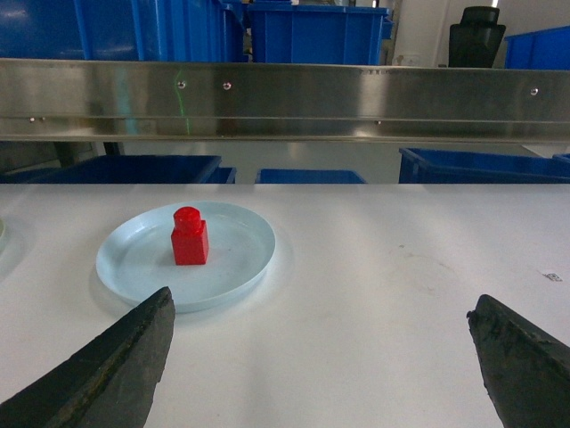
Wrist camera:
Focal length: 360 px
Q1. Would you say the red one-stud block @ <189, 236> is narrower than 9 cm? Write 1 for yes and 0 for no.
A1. 1

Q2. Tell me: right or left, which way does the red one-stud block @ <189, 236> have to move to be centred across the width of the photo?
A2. right

